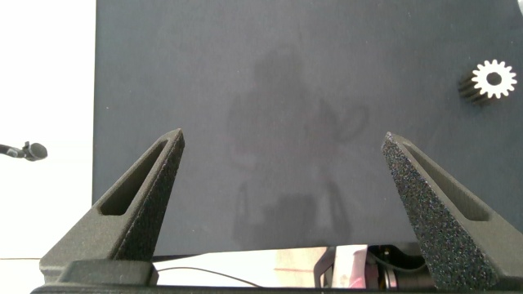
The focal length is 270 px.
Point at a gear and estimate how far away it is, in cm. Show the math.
Location: (489, 82)
Endpoints: (481, 64), (492, 99)
Size in the image = sqrt((492 - 481)^2 + (99 - 64)^2) = 37 px
Physical size ≈ 3.9 cm
Distance from the camera = focal length * physical size / size in the image = 270 * 3.9 / 37 = 28.5 cm
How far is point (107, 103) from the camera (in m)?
0.349
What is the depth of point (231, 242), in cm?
30.8
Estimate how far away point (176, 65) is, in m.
0.346
